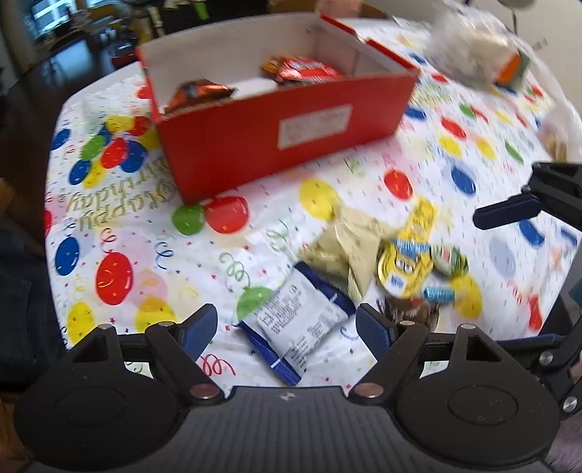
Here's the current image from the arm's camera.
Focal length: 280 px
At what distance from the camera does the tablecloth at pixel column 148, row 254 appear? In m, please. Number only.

0.236

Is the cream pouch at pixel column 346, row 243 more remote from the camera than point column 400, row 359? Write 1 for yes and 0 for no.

1

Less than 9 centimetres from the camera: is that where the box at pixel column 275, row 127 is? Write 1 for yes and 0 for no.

0

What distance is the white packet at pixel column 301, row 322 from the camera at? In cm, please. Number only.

20.2

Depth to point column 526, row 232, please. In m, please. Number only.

0.284

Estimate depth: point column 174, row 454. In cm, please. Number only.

3.5

